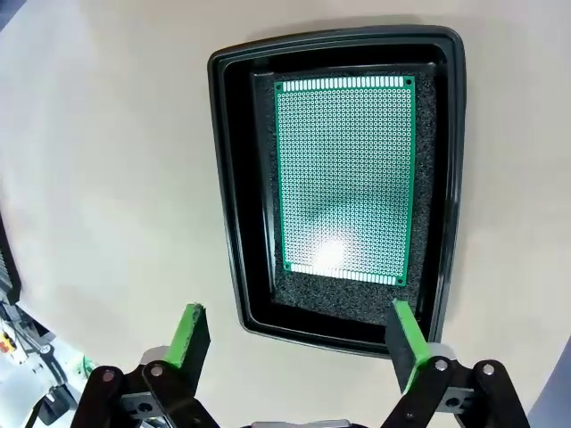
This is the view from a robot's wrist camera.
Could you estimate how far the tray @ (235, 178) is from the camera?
about 0.190 meters
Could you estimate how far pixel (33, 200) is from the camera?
about 0.373 meters
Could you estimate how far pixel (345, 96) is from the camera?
about 0.163 meters
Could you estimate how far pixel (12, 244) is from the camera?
about 0.477 meters
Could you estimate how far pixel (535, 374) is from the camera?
about 0.172 meters
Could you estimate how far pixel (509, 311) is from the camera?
about 0.172 meters
